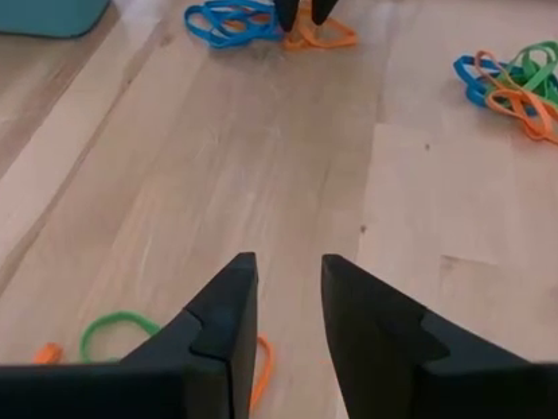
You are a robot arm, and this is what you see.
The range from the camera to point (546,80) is 33 centimeters.
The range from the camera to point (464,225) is 27 centimeters.
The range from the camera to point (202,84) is 33 centimeters.
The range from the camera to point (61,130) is 30 centimeters.
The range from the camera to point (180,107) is 32 centimeters.
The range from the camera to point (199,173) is 28 centimeters.
